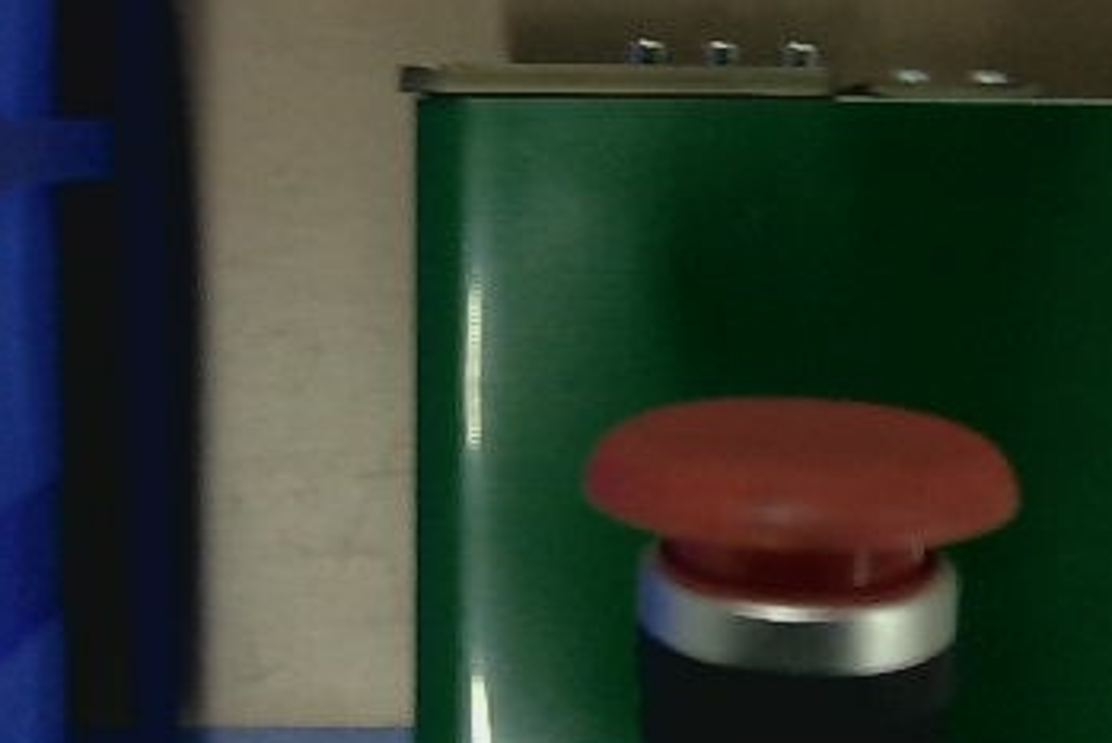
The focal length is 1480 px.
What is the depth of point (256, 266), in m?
0.349
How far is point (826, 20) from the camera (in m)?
0.340
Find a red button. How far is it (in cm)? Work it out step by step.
Position in the image: (785, 495)
Edges: (591, 499), (1018, 499)
Span in the image = 1018 - 591 = 427 px
Physical span ≈ 4.4 cm
Distance from the camera = focal length × physical span / span in the image = 1480 × 4.4 / 427 = 15.3 cm
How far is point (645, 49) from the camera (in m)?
0.330
